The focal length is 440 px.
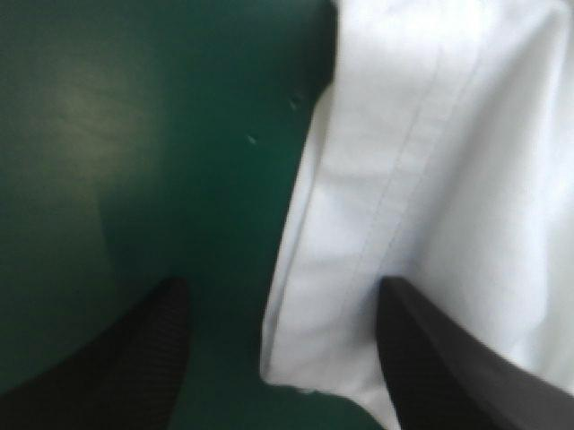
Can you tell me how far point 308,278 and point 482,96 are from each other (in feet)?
0.20

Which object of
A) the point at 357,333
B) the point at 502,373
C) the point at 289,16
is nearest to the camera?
the point at 502,373

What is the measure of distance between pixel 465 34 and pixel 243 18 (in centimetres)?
4.7

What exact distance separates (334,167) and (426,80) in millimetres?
28

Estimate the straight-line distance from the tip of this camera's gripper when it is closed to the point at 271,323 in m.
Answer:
0.007

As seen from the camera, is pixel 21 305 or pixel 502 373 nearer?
pixel 502 373

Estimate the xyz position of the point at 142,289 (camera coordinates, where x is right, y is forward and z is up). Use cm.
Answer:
(-3.8, 12.0, -2.6)

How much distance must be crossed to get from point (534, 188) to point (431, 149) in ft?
0.08

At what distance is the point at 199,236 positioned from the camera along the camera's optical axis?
0.374ft

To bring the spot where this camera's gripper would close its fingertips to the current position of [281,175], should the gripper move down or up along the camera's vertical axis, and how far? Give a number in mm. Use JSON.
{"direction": "up", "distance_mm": 36}

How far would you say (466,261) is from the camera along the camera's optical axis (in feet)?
0.36

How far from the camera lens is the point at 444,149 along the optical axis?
0.10 metres

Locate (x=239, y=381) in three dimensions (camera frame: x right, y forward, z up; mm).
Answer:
(-13, 130, -55)

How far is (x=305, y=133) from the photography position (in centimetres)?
10.5

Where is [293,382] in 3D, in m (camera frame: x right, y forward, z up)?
(0.003, 0.130, -0.056)

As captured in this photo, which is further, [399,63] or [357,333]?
[357,333]

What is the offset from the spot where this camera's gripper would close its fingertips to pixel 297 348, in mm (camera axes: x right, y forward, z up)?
(2, 6, -13)

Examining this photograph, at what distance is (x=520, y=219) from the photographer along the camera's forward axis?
0.337 ft

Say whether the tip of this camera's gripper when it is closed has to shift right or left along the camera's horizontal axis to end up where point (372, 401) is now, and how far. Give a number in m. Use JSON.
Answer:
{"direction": "right", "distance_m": 0.025}

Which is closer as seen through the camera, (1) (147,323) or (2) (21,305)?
(1) (147,323)

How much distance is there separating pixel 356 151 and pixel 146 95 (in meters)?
0.05

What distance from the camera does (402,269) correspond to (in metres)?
0.12

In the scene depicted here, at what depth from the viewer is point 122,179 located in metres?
0.11

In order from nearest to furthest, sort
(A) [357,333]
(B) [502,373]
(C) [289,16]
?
(B) [502,373], (C) [289,16], (A) [357,333]

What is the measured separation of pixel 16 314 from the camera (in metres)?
0.12

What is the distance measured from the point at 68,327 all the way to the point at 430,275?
0.326ft

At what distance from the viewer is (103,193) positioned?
0.360ft
